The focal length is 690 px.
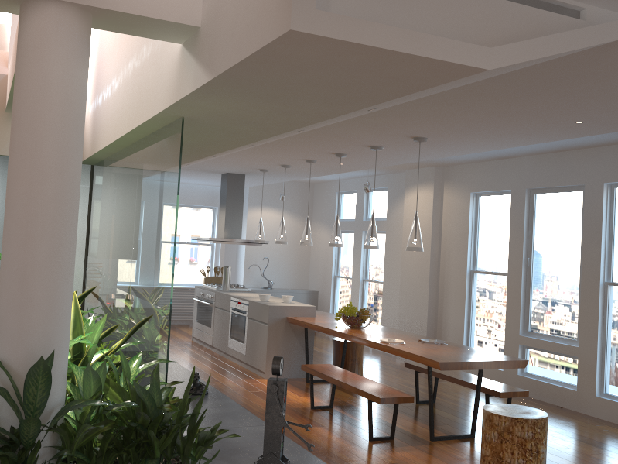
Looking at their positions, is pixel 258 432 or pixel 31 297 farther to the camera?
pixel 258 432

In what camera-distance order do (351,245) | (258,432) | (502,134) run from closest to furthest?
(258,432) → (502,134) → (351,245)

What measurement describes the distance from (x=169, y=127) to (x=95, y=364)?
5.27 ft

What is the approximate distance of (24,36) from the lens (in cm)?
311

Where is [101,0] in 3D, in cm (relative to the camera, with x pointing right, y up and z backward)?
(-97, 108, -316)

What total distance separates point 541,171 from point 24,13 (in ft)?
19.9

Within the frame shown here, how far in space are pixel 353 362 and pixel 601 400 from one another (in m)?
2.64

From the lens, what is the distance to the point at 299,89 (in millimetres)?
3262

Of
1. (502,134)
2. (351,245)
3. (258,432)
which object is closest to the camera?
(258,432)

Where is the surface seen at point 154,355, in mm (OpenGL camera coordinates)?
(-990, -786, -4387)

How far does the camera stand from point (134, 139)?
5218 mm

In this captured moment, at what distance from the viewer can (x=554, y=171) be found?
7.56m

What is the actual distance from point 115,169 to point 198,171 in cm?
391

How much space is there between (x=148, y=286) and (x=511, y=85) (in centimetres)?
267

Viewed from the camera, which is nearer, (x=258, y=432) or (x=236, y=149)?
(x=258, y=432)

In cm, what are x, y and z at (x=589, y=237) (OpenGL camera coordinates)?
(287, -5, -708)

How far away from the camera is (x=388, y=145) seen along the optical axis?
21.4 feet

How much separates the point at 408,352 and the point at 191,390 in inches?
71.3

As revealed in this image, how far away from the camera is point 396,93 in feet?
10.6

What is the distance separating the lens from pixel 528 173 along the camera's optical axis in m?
7.90

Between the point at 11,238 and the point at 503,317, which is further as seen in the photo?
the point at 503,317

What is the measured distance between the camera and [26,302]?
3.06 meters

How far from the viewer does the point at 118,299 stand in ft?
18.3
